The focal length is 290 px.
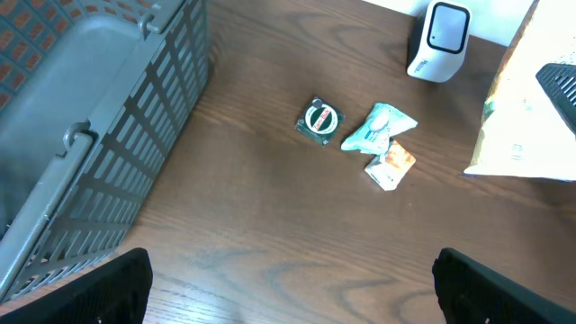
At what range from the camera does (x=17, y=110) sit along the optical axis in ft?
1.40

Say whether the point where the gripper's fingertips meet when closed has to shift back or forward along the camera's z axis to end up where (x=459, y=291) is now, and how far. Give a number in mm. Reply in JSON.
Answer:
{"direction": "back", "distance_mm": 17}

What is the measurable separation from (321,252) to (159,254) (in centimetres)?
24.6

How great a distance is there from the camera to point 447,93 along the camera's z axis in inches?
22.65

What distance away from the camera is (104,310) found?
7.8 centimetres

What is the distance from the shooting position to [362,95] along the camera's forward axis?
1.791 feet

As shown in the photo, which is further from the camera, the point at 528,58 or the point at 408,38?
the point at 408,38

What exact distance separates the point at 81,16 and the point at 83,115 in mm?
166

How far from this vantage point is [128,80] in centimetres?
21.8

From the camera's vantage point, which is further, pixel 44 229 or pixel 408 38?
pixel 408 38

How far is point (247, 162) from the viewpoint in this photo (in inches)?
19.04

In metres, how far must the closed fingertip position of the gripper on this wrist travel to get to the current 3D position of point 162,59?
0.24

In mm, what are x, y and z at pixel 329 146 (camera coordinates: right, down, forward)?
(69, -28, 512)

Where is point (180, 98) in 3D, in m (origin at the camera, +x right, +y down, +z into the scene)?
(-0.140, -0.081, 0.371)

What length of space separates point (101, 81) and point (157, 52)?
0.31m

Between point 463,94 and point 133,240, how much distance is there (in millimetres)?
649

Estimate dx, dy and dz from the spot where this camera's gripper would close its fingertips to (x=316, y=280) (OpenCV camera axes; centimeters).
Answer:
(4.2, 14.9, 35.8)

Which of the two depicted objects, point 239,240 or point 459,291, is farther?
point 239,240

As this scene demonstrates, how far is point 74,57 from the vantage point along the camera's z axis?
0.46m

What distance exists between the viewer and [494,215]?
522 mm

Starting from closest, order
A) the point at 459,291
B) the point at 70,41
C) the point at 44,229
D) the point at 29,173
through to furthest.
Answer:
the point at 459,291
the point at 44,229
the point at 29,173
the point at 70,41

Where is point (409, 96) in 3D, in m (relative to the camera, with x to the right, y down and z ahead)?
(0.229, -0.127, 0.561)

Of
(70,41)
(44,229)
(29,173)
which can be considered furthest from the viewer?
(70,41)

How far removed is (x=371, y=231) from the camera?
484 millimetres

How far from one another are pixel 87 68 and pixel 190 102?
0.19 meters

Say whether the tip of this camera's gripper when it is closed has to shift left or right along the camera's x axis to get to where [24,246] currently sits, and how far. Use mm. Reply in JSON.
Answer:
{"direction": "left", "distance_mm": 156}

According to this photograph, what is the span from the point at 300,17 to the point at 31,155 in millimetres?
504
